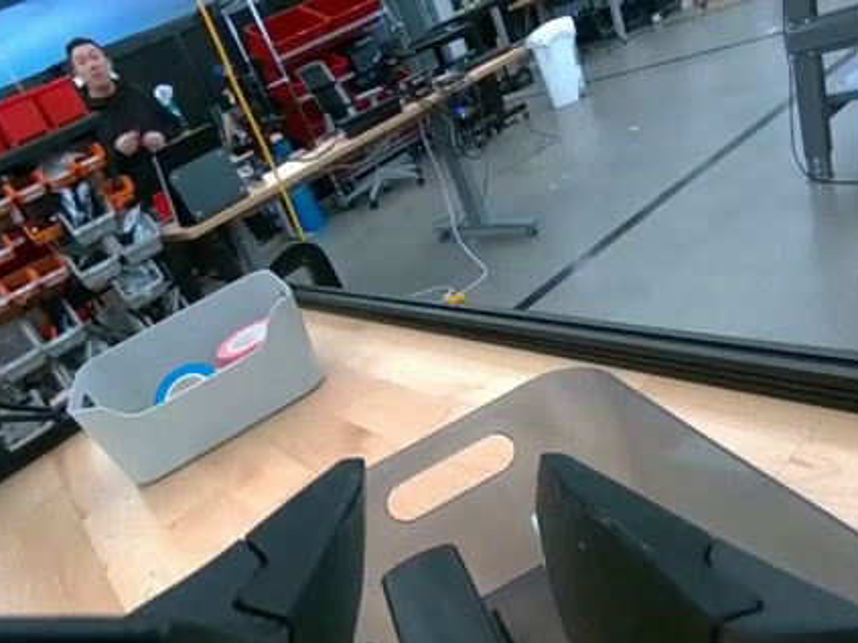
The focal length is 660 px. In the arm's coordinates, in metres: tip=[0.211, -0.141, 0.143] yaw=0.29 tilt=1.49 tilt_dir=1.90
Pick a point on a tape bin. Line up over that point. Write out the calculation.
Tape bin: at (151, 437)
Going straight down, the gripper lands: below the image
Offset right in the image ≈ -0.256 m
Offset up in the image ≈ 0.339 m
Image right, in the arm's axes = (cos(yaw), sin(yaw)) = (cos(0.29), sin(0.29)) = (0.958, 0.286)
Image up, in the arm's axes = (-sin(yaw), cos(yaw)) = (-0.286, 0.958)
Move = offset right × image right + offset up × image up = -0.256 × (0.958, 0.286) + 0.339 × (-0.286, 0.958) = (-0.342, 0.252) m
New position = tip + move = (0.211, -0.141) + (-0.342, 0.252) = (-0.131, 0.111) m
Length of the move = √((-0.342)² + 0.252²) = 0.425 m
Lined up before the move (within 0.02 m)? 0.425 ≥ 0.02, so no
